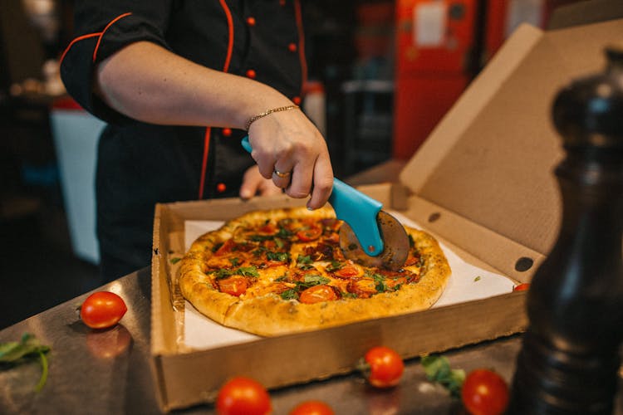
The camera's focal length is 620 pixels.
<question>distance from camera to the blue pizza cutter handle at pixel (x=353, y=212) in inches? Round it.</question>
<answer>26 inches</answer>
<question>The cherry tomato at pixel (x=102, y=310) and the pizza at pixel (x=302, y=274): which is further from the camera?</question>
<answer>The pizza</answer>
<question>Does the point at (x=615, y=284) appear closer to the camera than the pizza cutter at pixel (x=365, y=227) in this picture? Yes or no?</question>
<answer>Yes</answer>
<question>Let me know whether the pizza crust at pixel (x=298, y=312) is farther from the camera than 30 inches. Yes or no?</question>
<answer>No</answer>
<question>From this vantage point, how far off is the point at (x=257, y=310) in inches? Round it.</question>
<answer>22 inches</answer>
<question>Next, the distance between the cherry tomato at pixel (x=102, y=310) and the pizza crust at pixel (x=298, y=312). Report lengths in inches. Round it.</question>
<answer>7 inches</answer>
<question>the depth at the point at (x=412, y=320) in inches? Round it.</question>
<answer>20 inches</answer>
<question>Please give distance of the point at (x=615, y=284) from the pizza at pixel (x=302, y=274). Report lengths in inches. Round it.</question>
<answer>13 inches</answer>
